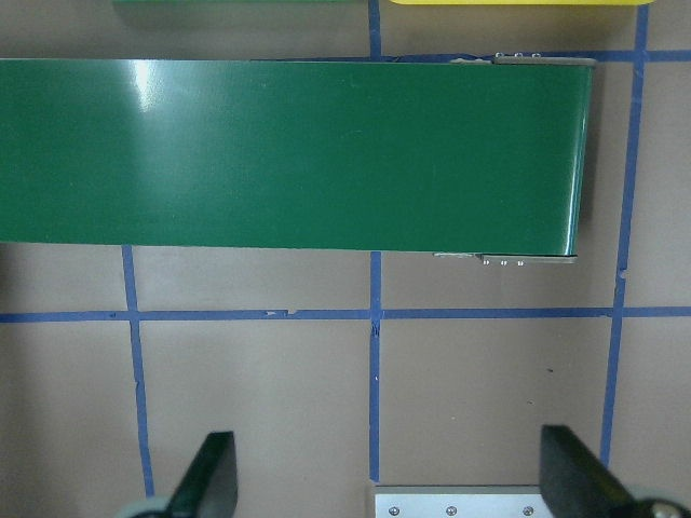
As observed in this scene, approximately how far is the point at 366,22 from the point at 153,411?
0.445m

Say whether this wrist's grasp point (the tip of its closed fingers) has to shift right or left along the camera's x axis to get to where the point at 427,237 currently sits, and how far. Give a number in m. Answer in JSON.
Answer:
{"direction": "right", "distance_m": 0.054}

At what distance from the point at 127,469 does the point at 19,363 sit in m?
0.162

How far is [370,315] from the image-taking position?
0.505 metres

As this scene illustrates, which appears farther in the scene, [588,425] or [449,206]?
[588,425]

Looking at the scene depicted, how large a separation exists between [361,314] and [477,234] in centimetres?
15.1

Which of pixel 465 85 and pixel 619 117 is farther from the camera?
pixel 619 117

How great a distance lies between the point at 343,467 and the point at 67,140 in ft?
1.360

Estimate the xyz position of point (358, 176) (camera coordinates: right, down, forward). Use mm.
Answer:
(9, -68, 411)

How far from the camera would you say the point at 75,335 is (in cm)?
52.0

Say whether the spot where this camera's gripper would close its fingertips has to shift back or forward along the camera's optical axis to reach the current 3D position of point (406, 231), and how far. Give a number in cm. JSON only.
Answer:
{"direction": "forward", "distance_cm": 25.6}

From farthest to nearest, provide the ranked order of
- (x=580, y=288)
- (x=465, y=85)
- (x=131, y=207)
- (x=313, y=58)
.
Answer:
(x=580, y=288) → (x=313, y=58) → (x=131, y=207) → (x=465, y=85)

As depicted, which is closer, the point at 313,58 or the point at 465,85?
the point at 465,85

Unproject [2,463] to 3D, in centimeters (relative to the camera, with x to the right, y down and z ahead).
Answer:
(-38.4, 22.8, 55.4)

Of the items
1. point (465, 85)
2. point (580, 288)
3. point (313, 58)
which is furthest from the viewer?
point (580, 288)

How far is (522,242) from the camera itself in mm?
415

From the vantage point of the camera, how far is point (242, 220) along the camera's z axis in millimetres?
419

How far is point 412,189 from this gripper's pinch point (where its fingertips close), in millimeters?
279

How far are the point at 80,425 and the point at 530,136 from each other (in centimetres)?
53.5

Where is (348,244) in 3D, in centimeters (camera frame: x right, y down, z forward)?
(0.0, -1.2, 41.9)

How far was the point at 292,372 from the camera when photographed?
521mm

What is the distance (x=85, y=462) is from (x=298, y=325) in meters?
0.287

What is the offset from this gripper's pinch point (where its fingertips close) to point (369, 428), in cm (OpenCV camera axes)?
(1.2, 12.2, 37.1)

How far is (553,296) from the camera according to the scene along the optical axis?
1.628ft

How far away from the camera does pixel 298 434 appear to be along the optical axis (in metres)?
0.535

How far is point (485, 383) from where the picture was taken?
1.695 ft

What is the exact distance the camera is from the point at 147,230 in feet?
1.387
